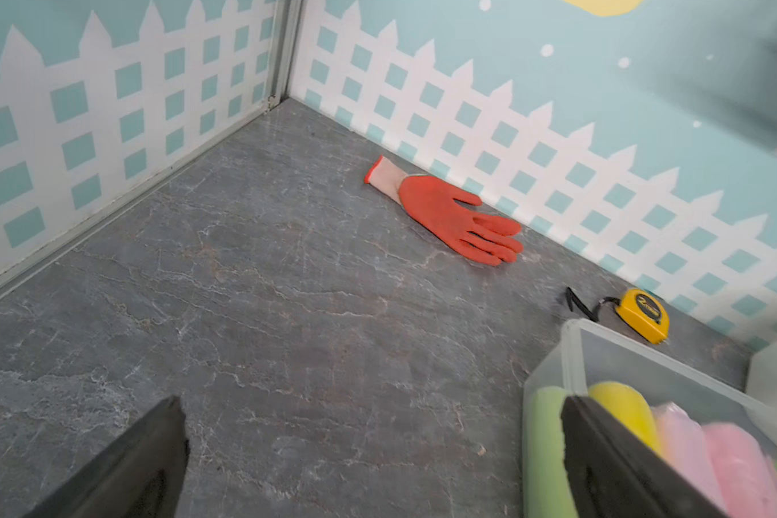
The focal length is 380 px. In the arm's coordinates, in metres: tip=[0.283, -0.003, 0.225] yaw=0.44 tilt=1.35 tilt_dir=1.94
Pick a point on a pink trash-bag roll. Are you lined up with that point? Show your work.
Pink trash-bag roll: at (750, 493)
Spot straight below the gripper: below the image
Offset right in the image ≈ 0.318 m
Offset up in the image ≈ 0.042 m
Image right, in the arm's axes = (cos(yaw), sin(yaw)) = (cos(0.44), sin(0.44)) = (0.905, 0.426)
Image up, in the arm's axes = (-sin(yaw), cos(yaw)) = (-0.426, 0.905)
Move = offset right × image right + offset up × image up = 0.318 × (0.905, 0.426) + 0.042 × (-0.426, 0.905) = (0.270, 0.173) m
New position = tip + move = (0.283, -0.003) + (0.270, 0.173) = (0.553, 0.170) m
Distance to move = √(0.270² + 0.173²) = 0.321 m
Lined up (within 0.02 m)? 0.321 ≥ 0.02, so no
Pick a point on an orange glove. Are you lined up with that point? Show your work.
Orange glove: at (476, 233)
Spot straight below the gripper: below the image
Offset right in the image ≈ 0.211 m
Offset up in the image ≈ 0.321 m
Image right, in the arm's axes = (cos(yaw), sin(yaw)) = (cos(0.44), sin(0.44)) = (0.905, 0.426)
Image up, in the arm's axes = (-sin(yaw), cos(yaw)) = (-0.426, 0.905)
Move = offset right × image right + offset up × image up = 0.211 × (0.905, 0.426) + 0.321 × (-0.426, 0.905) = (0.054, 0.380) m
New position = tip + move = (0.283, -0.003) + (0.054, 0.380) = (0.337, 0.377) m
Distance to move = √(0.054² + 0.380²) = 0.384 m
Lined up (within 0.02 m)? 0.384 ≥ 0.02, so no
